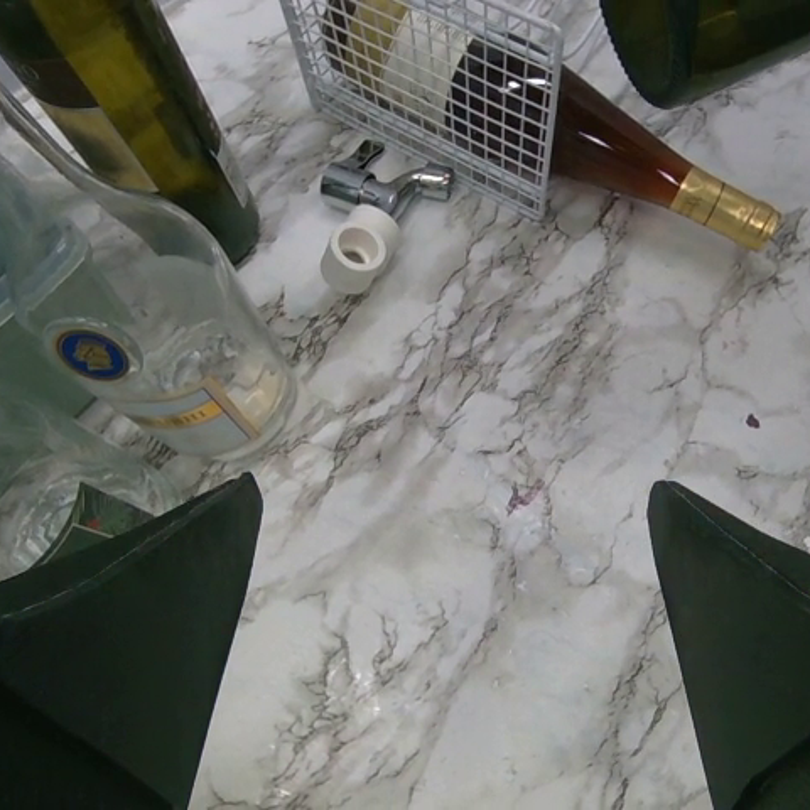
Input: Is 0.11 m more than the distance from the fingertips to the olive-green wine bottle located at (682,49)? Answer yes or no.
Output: No
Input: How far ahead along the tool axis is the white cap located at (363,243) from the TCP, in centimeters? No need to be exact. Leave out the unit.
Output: 26
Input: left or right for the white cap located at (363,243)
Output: left
